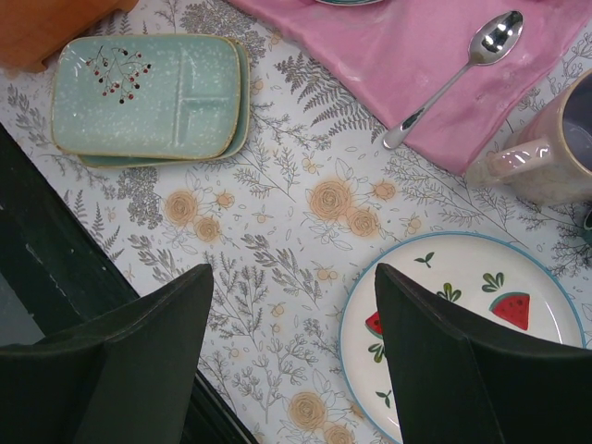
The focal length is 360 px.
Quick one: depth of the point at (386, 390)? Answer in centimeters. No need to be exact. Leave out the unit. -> 34
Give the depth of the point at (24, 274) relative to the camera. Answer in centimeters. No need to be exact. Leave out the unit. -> 46
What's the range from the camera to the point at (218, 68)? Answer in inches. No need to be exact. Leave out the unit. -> 15
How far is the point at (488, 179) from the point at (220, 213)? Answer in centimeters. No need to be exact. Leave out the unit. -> 27
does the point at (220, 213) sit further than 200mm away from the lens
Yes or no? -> yes
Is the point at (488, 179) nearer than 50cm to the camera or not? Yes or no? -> yes
